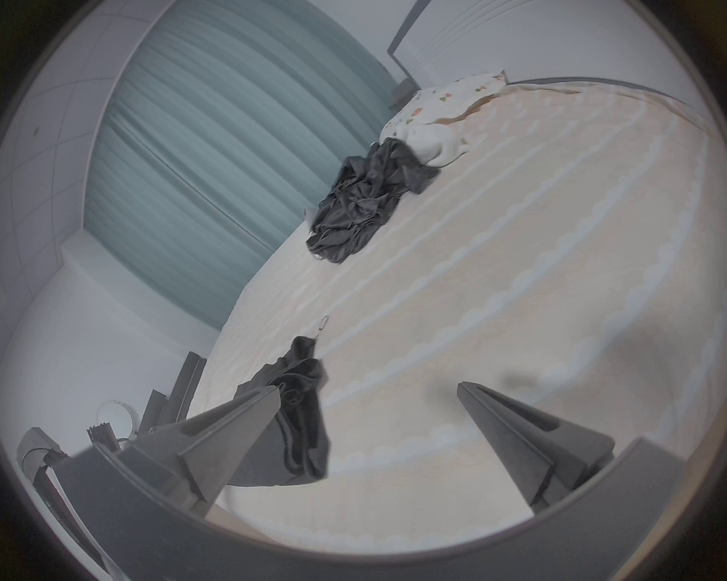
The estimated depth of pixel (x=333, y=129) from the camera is 116.9cm.
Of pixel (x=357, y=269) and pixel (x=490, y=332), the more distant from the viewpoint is pixel (x=357, y=269).
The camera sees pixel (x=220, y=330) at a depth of 237.5cm.
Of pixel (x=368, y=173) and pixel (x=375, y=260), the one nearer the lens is pixel (x=375, y=260).
